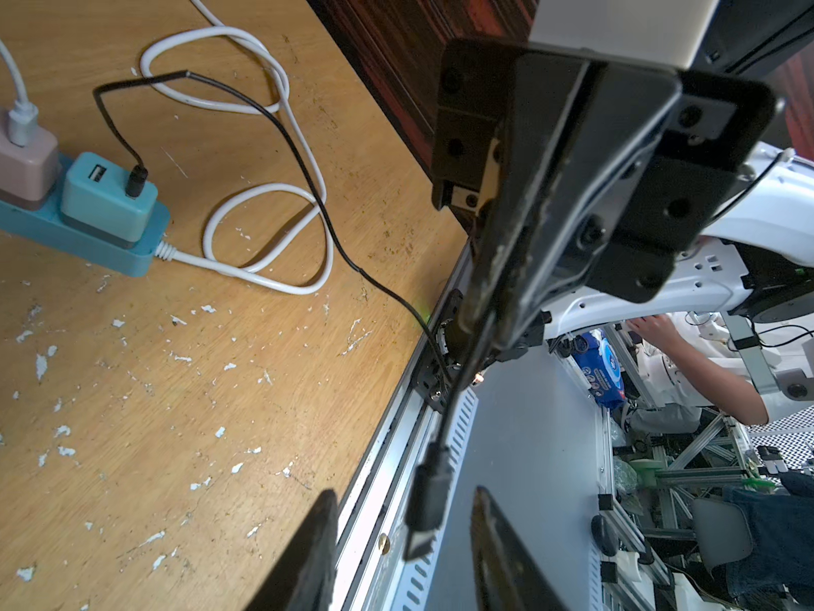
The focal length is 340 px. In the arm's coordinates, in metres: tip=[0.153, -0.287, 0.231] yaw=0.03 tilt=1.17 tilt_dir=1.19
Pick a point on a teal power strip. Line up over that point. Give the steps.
Teal power strip: pixel (18, 221)
Where the gripper would land: (179, 520)
Offset right in the image ≈ -0.140 m
Offset up in the image ≈ 0.149 m
Image right, in the arm's axes = (cos(yaw), sin(yaw)) = (cos(0.03), sin(0.03)) = (1.000, 0.030)
Image up, in the arm's axes = (-sin(yaw), cos(yaw)) = (-0.030, 1.000)
Move = offset right · image right + offset up · image up = -0.140 · (1.000, 0.030) + 0.149 · (-0.030, 1.000) = (-0.144, 0.145) m
New position = tip + move = (0.153, -0.287) + (-0.144, 0.145) = (0.009, -0.142) m
Distance to move = √((-0.144)² + 0.145²) = 0.204 m
Lined up before moving (within 0.02 m)? 0.204 ≥ 0.02, so no
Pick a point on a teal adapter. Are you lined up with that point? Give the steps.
Teal adapter: pixel (106, 198)
Where the gripper would land: (179, 520)
Offset right in the image ≈ -0.102 m
Offset up in the image ≈ 0.149 m
Image right, in the arm's axes = (cos(yaw), sin(yaw)) = (cos(0.03), sin(0.03)) = (1.000, 0.030)
Image up, in the arm's axes = (-sin(yaw), cos(yaw)) = (-0.030, 1.000)
Move = offset right · image right + offset up · image up = -0.102 · (1.000, 0.030) + 0.149 · (-0.030, 1.000) = (-0.106, 0.146) m
New position = tip + move = (0.153, -0.287) + (-0.106, 0.146) = (0.047, -0.141) m
Distance to move = √((-0.106)² + 0.146²) = 0.180 m
Lined up (within 0.02 m)? 0.180 ≥ 0.02, so no
